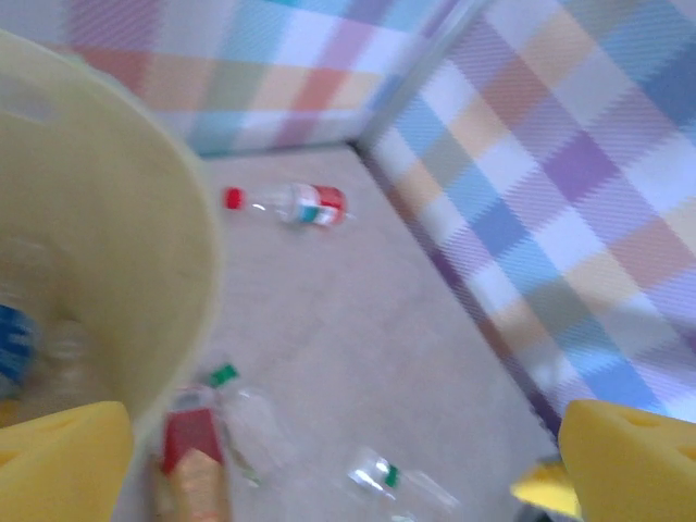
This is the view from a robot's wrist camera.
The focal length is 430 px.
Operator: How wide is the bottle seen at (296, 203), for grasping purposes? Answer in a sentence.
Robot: Edge to edge, the bottle seen at (296, 203) spans 62 millimeters.
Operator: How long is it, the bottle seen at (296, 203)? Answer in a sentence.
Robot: End to end, the bottle seen at (296, 203) spans about 197 millimeters.
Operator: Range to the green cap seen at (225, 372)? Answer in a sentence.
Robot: The range from the camera to the green cap seen at (225, 372) is 460 millimeters.
